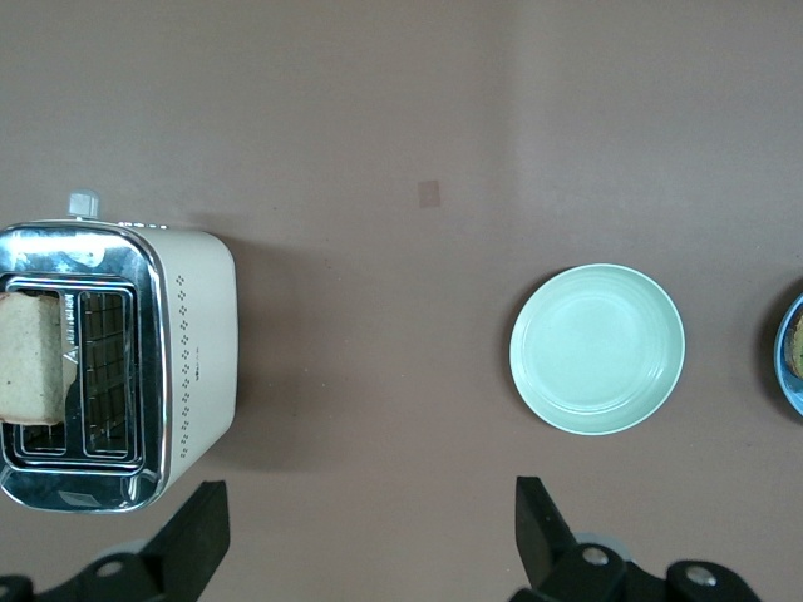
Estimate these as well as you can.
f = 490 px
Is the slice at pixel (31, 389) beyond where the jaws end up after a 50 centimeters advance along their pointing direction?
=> no
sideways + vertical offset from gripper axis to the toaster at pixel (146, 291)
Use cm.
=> 19.8 centimeters left; 5.4 centimeters up
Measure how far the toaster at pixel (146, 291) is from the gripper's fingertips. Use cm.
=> 30.8 centimeters
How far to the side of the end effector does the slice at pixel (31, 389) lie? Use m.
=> 0.289 meters left
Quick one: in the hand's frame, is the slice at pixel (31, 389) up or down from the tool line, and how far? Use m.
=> 0.024 meters down
